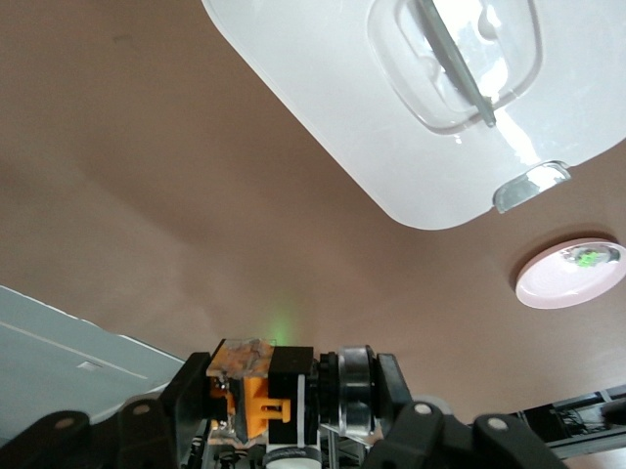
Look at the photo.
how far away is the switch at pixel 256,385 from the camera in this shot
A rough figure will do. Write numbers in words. fourteen centimetres
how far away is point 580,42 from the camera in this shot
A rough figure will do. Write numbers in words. twenty-six centimetres
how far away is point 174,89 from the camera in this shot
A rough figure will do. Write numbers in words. forty-two centimetres
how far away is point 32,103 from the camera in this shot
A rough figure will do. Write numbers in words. forty-three centimetres
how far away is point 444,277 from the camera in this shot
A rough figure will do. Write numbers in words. sixty-eight centimetres
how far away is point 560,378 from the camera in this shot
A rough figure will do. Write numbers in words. one hundred centimetres
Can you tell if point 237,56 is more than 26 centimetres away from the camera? yep
